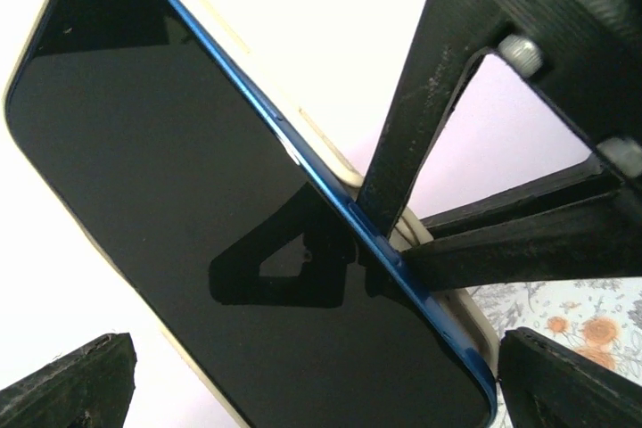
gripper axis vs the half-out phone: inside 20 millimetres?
no
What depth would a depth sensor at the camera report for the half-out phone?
95 millimetres
